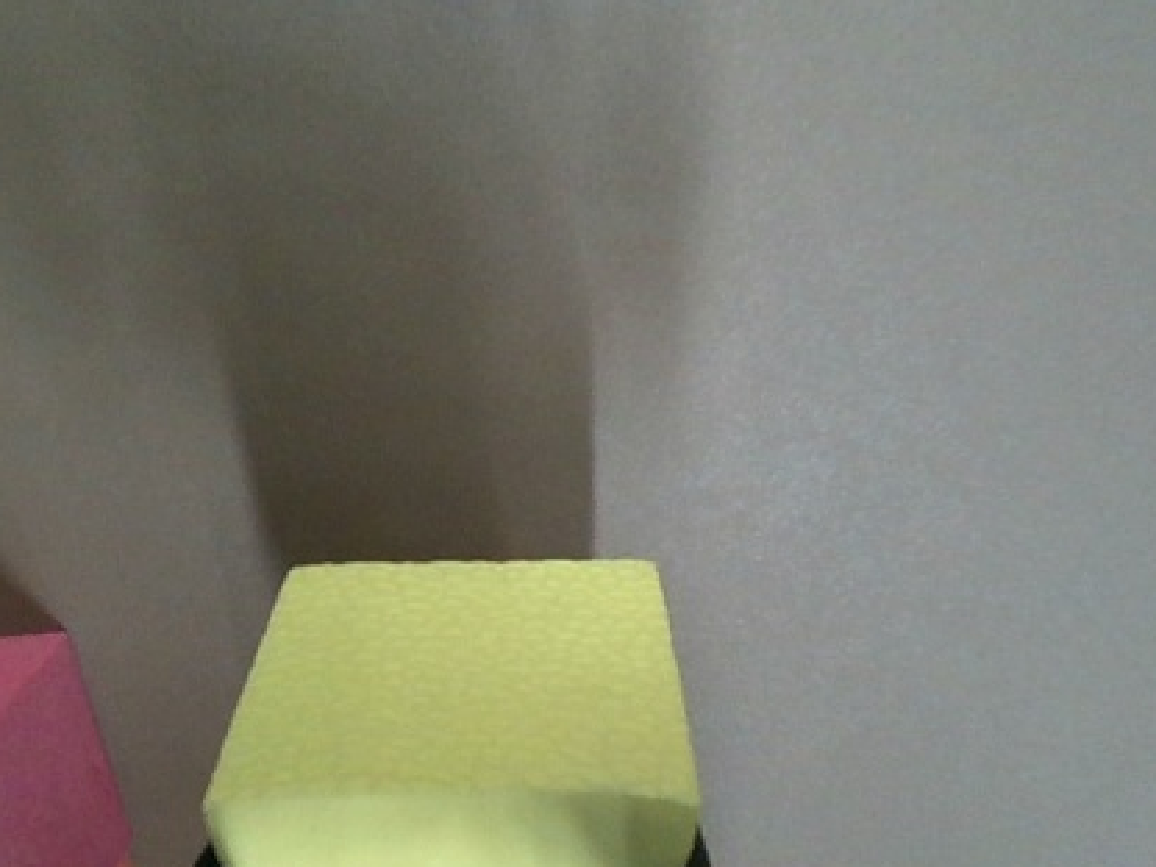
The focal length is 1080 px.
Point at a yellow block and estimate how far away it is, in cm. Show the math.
Location: (454, 796)
Edges: (218, 844), (690, 844)
Size in pixels = 690 − 218 = 472 px
True size ≈ 5.6 cm
Depth = focal length × true size / size in pixels = 1080 × 5.6 / 472 = 12.8 cm
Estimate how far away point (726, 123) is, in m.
0.194
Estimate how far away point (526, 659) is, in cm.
15.0
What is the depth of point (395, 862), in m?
0.128
